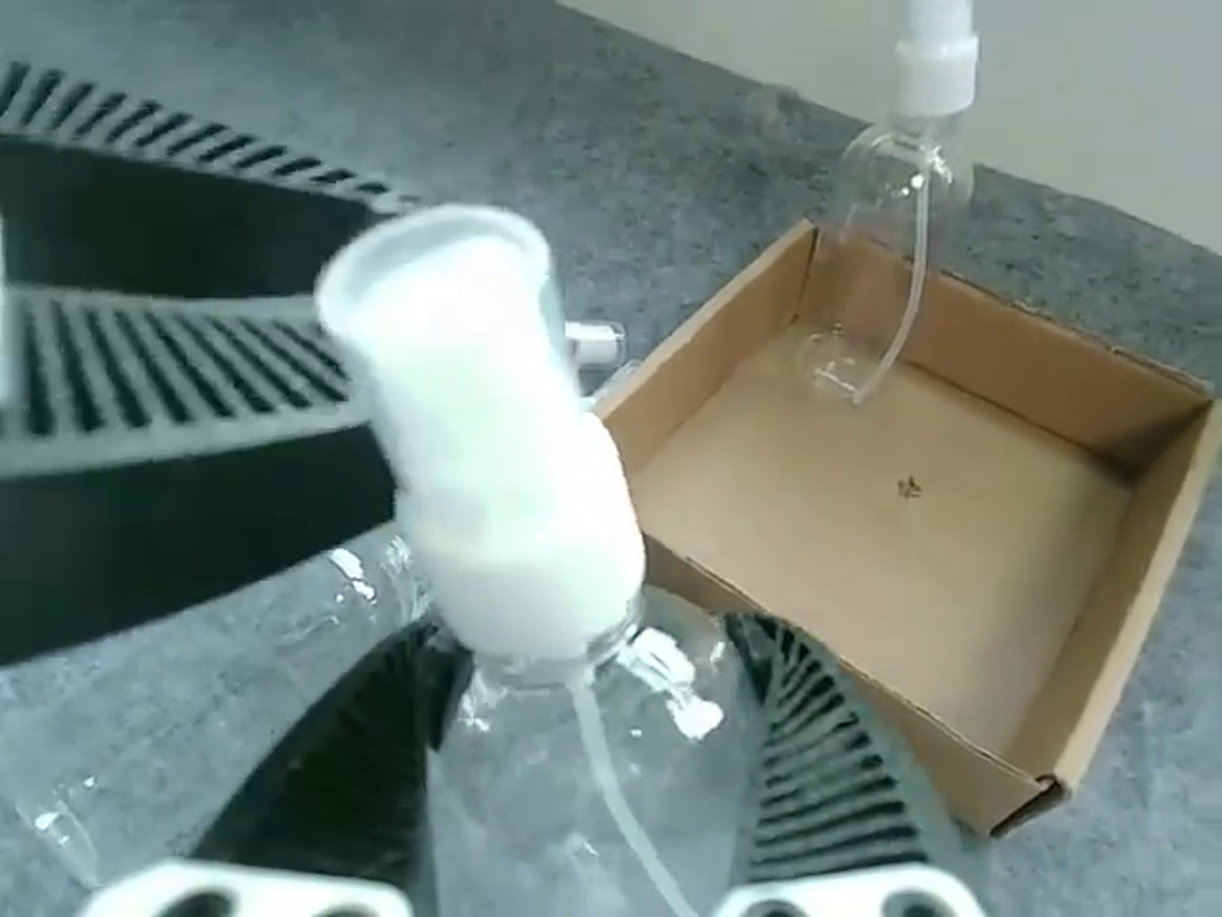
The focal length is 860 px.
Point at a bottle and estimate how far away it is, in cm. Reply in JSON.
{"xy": [902, 190], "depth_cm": 25.5}
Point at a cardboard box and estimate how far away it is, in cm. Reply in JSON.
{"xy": [974, 530], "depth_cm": 27.8}
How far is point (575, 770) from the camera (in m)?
0.10
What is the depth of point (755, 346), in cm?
32.3
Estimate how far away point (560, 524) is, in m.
0.08
